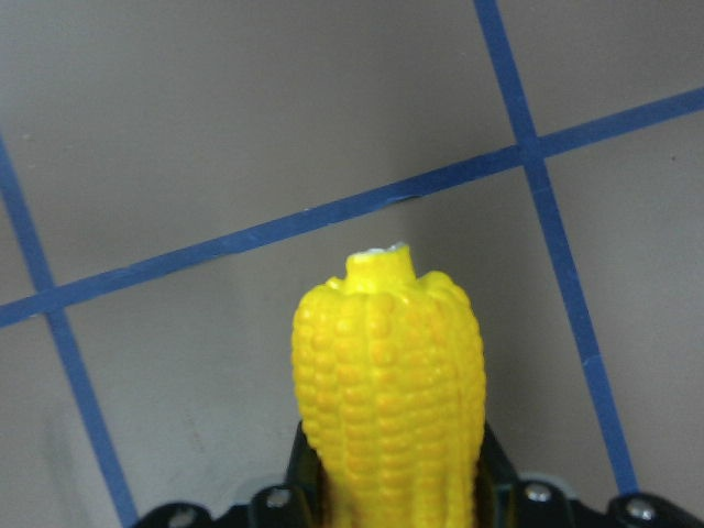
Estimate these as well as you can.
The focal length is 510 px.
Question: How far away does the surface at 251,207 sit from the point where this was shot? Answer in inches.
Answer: 9.2in

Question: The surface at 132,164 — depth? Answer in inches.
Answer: 9.2in

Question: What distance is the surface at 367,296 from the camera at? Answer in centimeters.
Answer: 13.2cm

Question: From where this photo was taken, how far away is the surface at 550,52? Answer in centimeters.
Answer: 22.9cm

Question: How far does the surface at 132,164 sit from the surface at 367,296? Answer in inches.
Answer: 6.1in

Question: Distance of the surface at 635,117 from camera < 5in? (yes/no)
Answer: no

